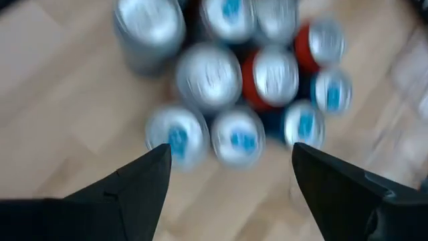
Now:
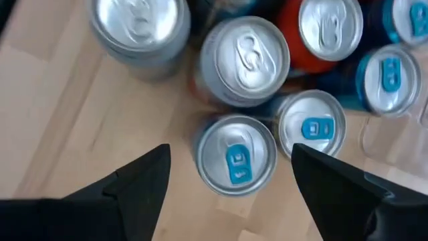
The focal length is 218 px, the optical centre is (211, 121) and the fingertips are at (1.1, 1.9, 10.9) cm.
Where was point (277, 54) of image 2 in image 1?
[233, 82]
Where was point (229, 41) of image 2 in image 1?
[202, 60]
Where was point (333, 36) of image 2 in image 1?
[276, 88]
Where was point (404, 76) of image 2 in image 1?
[316, 128]
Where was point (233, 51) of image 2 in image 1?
[203, 69]
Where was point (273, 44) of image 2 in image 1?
[232, 73]
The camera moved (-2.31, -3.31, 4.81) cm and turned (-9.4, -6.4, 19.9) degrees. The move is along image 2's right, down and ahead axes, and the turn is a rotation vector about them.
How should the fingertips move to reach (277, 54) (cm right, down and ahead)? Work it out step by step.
In image 1: (233, 82)
Lens distortion: small
Corrected for the turn = (233, 82) rotated by (9.4, 6.4, -19.9) degrees = (237, 33)
Disparity in x = 237 − 277 = -40 px
Pixels from centre = 237 − 211 = 26 px
Depth = (focal length × move right − pixels from centre × move ahead) ÷ disparity = (218 × (-2.31) − 26 × 4.81) ÷ (-40) = (-503.58 − 125.06) ÷ (-40) = -628.64 ÷ (-40) = 15.7 cm
Right of the camera = (x − centre x) × depth ÷ focal length = (277 − 211) × 15.7 ÷ 218 = 4.8 cm
Down from the camera = (y − centre y) × depth ÷ focal length = (54 − 121) × 15.7 ÷ 218 = -4.8 cm
From the fingertips = (right, down, depth) − fingertips = (4.8, -4.8, 15.7) − (1.1, 1.9, 10.9) = (3.7, -6.7, 4.8) cm
If I closed now, would that point be between the fingertips? no
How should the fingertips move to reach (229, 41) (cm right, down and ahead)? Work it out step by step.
In image 1: (202, 60)
Lens distortion: small
Corrected for the turn = (202, 60) rotated by (9.4, 6.4, -19.9) degrees = (198, 23)
Disparity in x = 198 − 229 = -31 px
Pixels from centre = 198 − 211 = -13 px
Depth = (focal length × move right − pixels from centre × move ahead) ÷ disparity = (218 × (-2.31) − (-13) × 4.81) ÷ (-31) = (-503.58 − (-62.53)) ÷ (-31) = -441.05 ÷ (-31) = 14.2 cm
Right of the camera = (x − centre x) × depth ÷ focal length = (229 − 211) × 14.2 ÷ 218 = 1.2 cm
Down from the camera = (y − centre y) × depth ÷ focal length = (41 − 121) × 14.2 ÷ 218 = -5.2 cm
From the fingertips = (right, down, depth) − fingertips = (1.2, -5.2, 14.2) − (1.1, 1.9, 10.9) = (0.1, -7.1, 3.3) cm
If I closed now, would that point be between the fingertips? no
